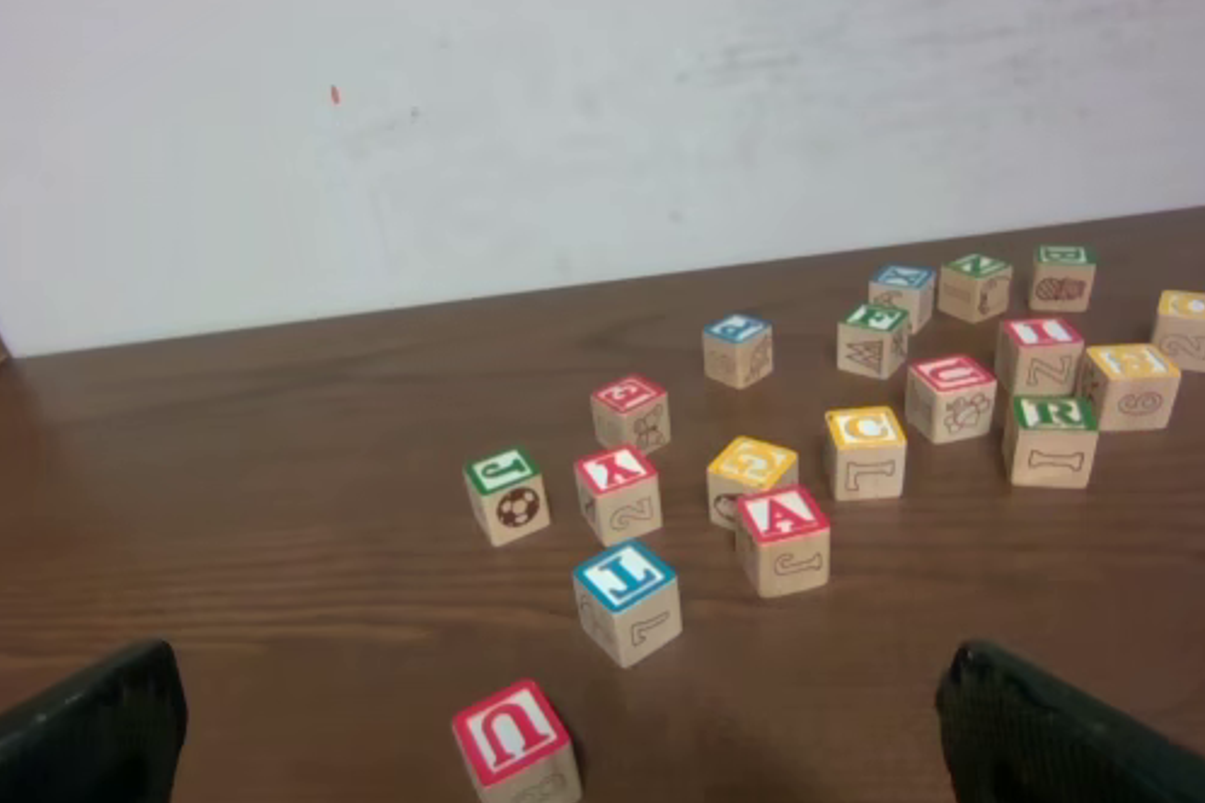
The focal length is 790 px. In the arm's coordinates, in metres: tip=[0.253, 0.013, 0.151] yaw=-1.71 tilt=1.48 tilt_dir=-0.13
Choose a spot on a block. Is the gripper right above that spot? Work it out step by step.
Block: at (509, 731)
Where the gripper would land: below the picture
Gap right in the picture ≈ -0.032 m
Gap up in the picture ≈ 0.094 m
Picture right, in the arm's axes = (cos(yaw), sin(yaw)) = (cos(-1.71), sin(-1.71)) = (-0.139, -0.990)
Picture up, in the arm's axes = (-sin(yaw), cos(yaw)) = (0.990, -0.139)
Move = gap right · picture right + gap up · picture up = -0.032 · (-0.139, -0.990) + 0.094 · (0.990, -0.139) = (0.098, 0.019) m
Goal = tip + move = (0.253, 0.013) + (0.098, 0.019) = (0.351, 0.032) m
Distance to move = √(0.098² + 0.019²) = 0.100 m
Lined up (within 0.02 m)? 0.100 ≥ 0.02, so no
